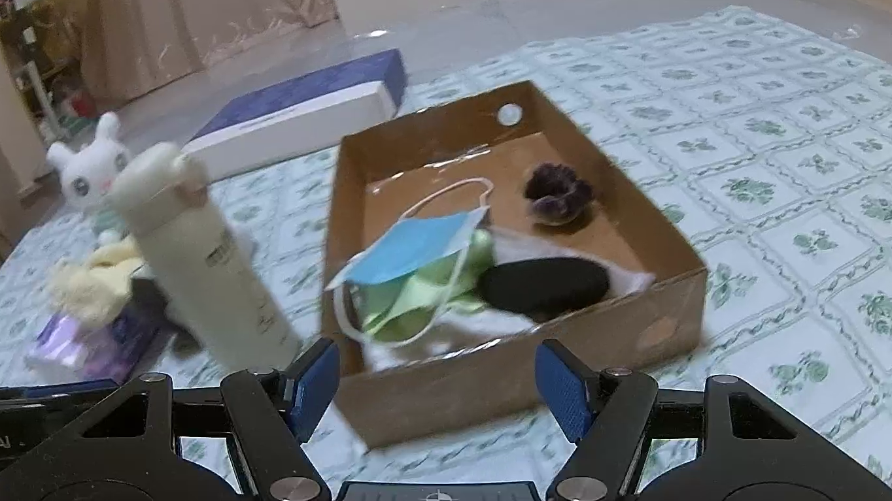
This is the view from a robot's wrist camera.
Question: How far should the jaws open to grab the purple scrunchie @ <560, 185> (m)? Tell me briefly.
Answer: roughly 0.052 m

Question: Say the depth of the tall cream bottle @ <210, 263>. [m] Tell me briefly.
Answer: Around 0.292 m.

Question: Determine whether the cardboard box @ <654, 211> or the purple tissue pack @ <85, 341> is closer to the camera. Answer in a sentence.
Answer: I'd say the cardboard box.

Question: Let me know the depth of the green cloth @ <419, 296>. [m] Tell me briefly.
Answer: Roughly 0.271 m from the viewpoint.

Question: between the flat white-and-purple box @ <308, 113> and the purple scrunchie @ <560, 185> which is further from camera
Answer in a sentence.
Answer: The flat white-and-purple box is the more distant one.

Question: The white bunny plush @ <89, 168> or the yellow cloth @ <95, 279>, which one's closer? Answer in a sentence.
Answer: The yellow cloth is in front.

